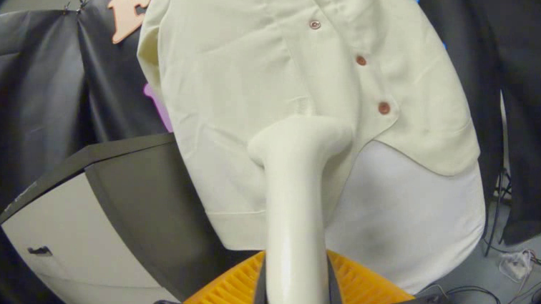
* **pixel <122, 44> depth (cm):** 63.4
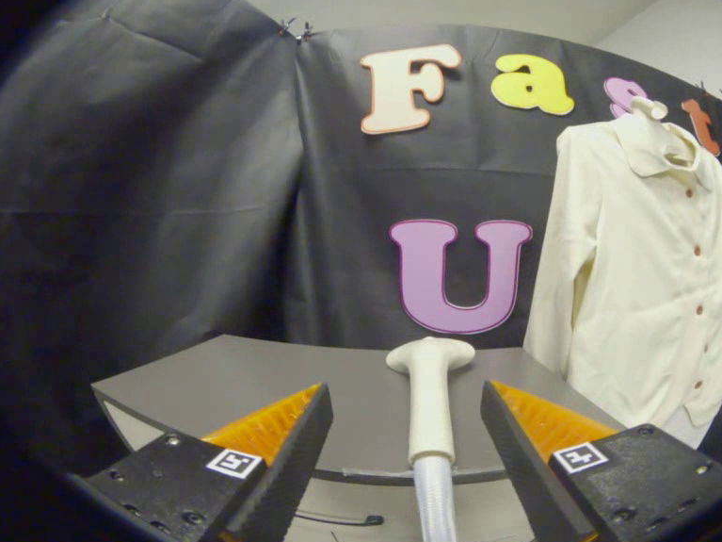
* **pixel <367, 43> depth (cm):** 67.4
